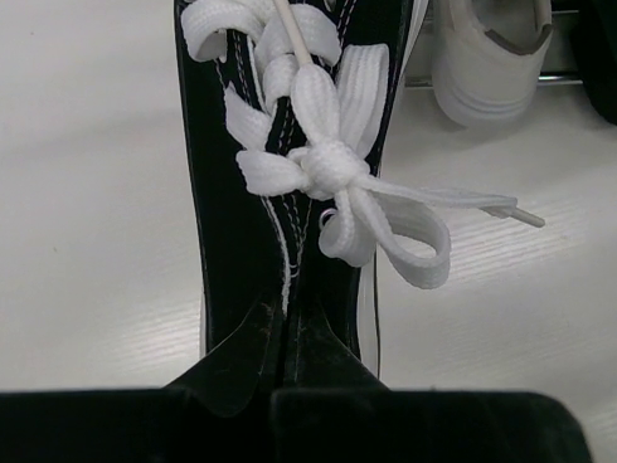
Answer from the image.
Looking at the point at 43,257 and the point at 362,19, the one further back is the point at 43,257.
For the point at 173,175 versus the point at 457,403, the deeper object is the point at 173,175.
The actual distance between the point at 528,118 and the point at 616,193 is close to 89 millimeters.
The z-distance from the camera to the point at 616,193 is 379 millimeters.
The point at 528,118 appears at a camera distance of 393 millimeters.
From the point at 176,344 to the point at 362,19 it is 309 millimeters.
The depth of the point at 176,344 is 380 millimeters.
